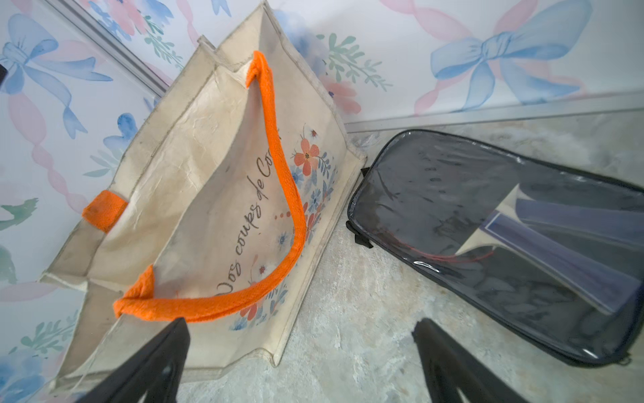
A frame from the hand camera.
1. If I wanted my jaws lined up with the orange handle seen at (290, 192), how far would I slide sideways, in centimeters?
Left: 2 centimeters.
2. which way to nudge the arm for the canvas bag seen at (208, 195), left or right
Left.
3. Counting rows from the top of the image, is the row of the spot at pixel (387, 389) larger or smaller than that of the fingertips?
Larger.
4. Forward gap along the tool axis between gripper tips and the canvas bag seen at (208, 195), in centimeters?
9 centimeters.
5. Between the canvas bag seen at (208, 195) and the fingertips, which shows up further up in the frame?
The canvas bag seen at (208, 195).
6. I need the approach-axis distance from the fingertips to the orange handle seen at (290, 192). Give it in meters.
0.14 meters.
